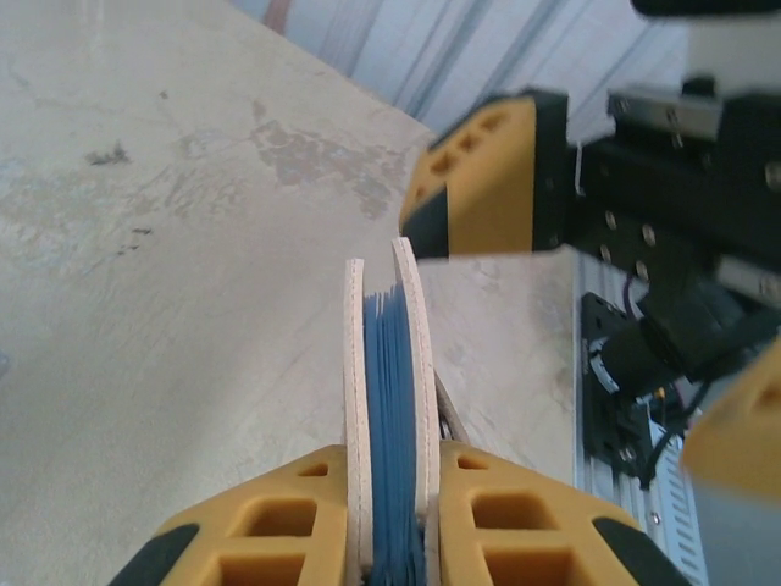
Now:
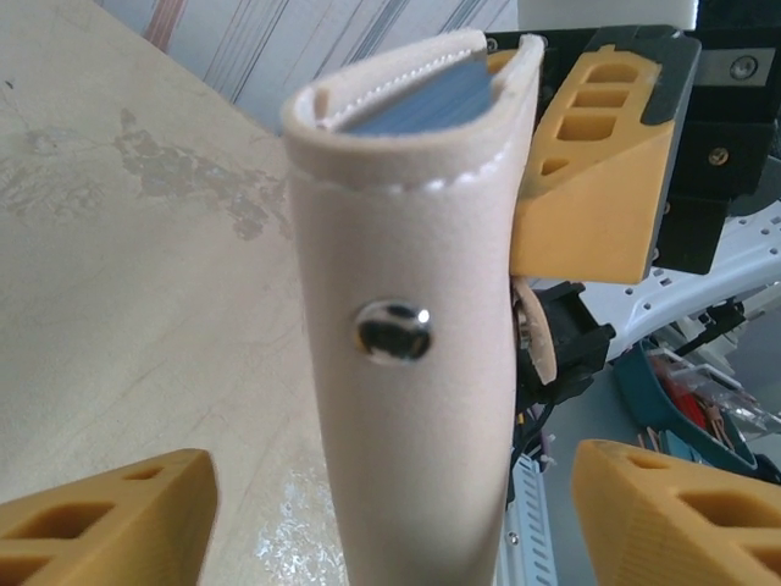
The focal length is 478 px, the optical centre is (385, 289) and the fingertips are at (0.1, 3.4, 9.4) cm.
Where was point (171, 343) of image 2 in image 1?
[316, 327]
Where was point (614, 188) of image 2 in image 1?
out of view
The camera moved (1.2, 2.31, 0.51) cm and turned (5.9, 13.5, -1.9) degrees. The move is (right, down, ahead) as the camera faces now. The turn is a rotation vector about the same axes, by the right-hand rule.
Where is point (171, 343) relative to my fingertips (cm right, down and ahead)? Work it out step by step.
Match in image 1: (316, 327)
Lens distortion: small
Corrected for the turn = (316, 327) rotated by (-5.9, -13.5, 1.9) degrees = (190, 377)
Disparity in y = 377 - 343 = 34 px
Pixels from centre = 377 - 289 = 88 px
Depth = (focal length × move down - pixels from centre × move ahead) / disparity = (478 × 2.31 - 88 × 0.51) / 34 = (1104.18 - 44.88) / 34 = 1059.3 / 34 = 31.2 cm
Right of the camera = (x - centre x) × depth / focal length = (171 - 385) × 31.2 / 478 = -14.0 cm
Down from the camera = (y - centre y) × depth / focal length = (343 - 289) × 31.2 / 478 = 3.5 cm
Offset = (right, down, depth) - fingertips = (-14.0, 3.5, 31.2) - (0.1, 3.4, 9.4) = (-14.1, 0.1, 21.8) cm
Would the fingertips close on that exact spot? no
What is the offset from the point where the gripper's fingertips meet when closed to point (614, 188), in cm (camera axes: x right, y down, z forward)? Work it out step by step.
Match in image 1: out of view, so can't triangulate
Depth ≈ 8.9 cm
Right of the camera = (x - centre x) × depth / focal length = (614 - 385) × 8.9 / 478 = 4.3 cm
Down from the camera = (y - centre y) × depth / focal length = (188 - 289) × 8.9 / 478 = -1.9 cm
Offset = (right, down, depth) - fingertips = (4.3, -1.9, 8.9) - (0.1, 3.4, 9.4) = (4.2, -5.3, -0.5) cm
Would the fingertips close on that exact spot? no
